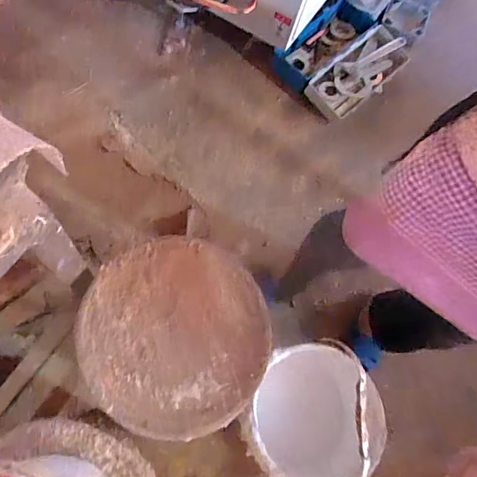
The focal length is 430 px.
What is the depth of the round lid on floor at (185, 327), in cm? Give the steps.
Edge pixels: (172, 236), (172, 441)
True size: about 35.3 cm
Size in pixels = 441 - 236 = 205 px
Distance = focal length * true size / size in pixels = 430 * 35.3 / 205 = 74.0 cm
